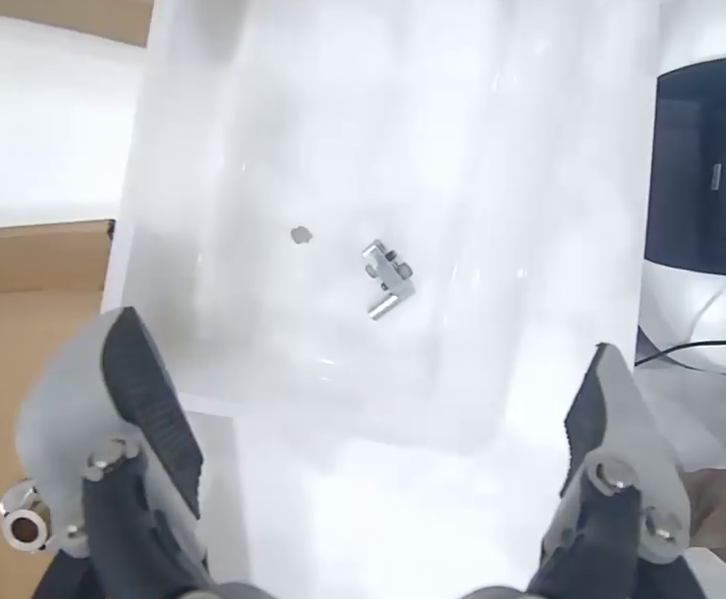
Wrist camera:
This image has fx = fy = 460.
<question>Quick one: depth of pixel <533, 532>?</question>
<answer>34.0 centimeters</answer>
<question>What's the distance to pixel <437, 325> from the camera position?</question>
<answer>32.4 centimeters</answer>
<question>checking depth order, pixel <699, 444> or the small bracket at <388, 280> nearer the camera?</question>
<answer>The small bracket at <388, 280></answer>
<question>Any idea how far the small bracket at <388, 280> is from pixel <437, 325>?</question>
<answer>4.6 centimeters</answer>
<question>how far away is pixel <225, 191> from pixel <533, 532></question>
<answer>33.1 centimeters</answer>
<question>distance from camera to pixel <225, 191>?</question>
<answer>30.2 centimeters</answer>
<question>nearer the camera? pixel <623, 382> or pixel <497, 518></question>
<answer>Pixel <623, 382></answer>
